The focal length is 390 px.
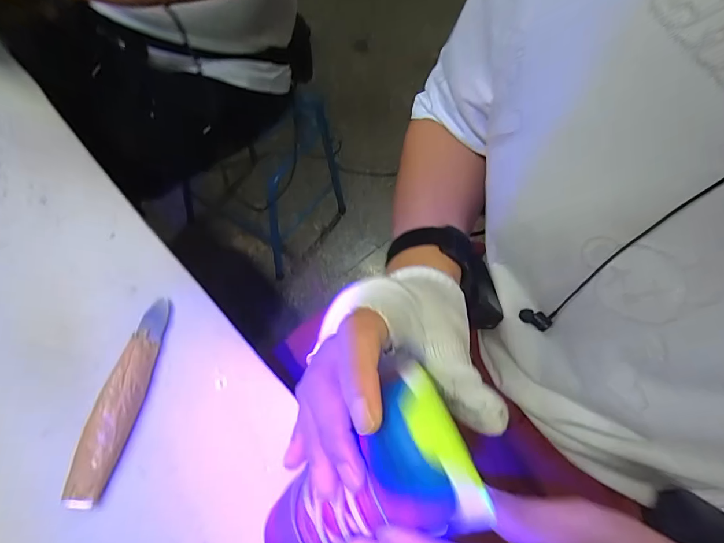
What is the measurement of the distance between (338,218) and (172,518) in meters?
1.123

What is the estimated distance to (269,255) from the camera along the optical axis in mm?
1233

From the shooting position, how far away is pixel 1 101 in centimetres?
48.1

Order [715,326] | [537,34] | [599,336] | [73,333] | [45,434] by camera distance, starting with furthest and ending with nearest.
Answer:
[73,333] → [45,434] → [599,336] → [537,34] → [715,326]

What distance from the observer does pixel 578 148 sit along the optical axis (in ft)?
0.802

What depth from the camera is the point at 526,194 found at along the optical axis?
288mm

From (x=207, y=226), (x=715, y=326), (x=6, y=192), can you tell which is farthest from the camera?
(x=207, y=226)

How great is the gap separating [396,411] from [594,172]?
7.42 inches

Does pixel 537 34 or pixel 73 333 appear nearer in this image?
pixel 537 34

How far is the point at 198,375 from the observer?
34.8 cm

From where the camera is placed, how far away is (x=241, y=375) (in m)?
0.352

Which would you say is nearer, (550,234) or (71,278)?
(550,234)

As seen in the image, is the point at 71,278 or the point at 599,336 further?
the point at 71,278

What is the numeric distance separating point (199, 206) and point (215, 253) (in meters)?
0.151

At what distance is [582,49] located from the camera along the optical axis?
22.7cm

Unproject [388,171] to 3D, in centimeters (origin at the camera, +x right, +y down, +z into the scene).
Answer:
(9.7, -36.9, 145.7)

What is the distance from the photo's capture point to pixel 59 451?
0.314 m

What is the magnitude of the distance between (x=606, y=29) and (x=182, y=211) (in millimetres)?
1158

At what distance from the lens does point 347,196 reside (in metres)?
1.392

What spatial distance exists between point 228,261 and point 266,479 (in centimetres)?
94.6

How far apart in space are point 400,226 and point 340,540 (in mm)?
304

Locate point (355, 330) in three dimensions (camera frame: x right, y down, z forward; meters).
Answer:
(-0.003, 0.027, 0.185)

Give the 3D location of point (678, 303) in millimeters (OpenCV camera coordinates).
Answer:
(184, 19, 230)
